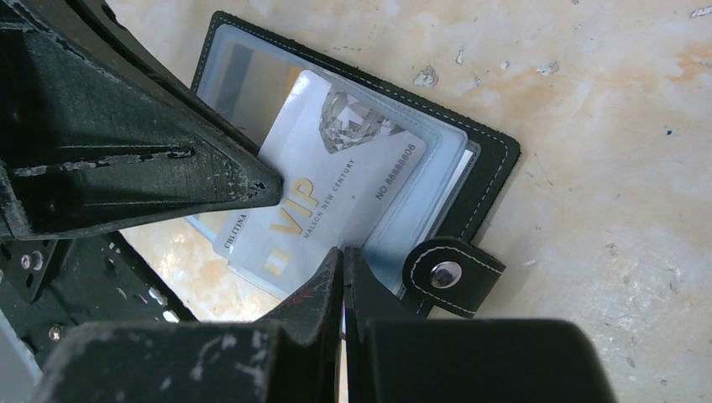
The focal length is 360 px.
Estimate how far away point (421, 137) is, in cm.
13.6
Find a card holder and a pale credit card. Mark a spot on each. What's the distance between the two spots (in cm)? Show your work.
Card holder: at (480, 168), depth ≈ 13.1 cm
Pale credit card: at (342, 153), depth ≈ 14.2 cm
Difference across the image ≈ 5.1 cm
Depth difference = 14.2 - 13.1 = 1.1 cm
Straight-line distance = √(difference across the image² + depth difference²) = √(5.1² + 1.1²) = 5.2 cm
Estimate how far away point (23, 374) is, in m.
0.256
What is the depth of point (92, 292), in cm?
23.0
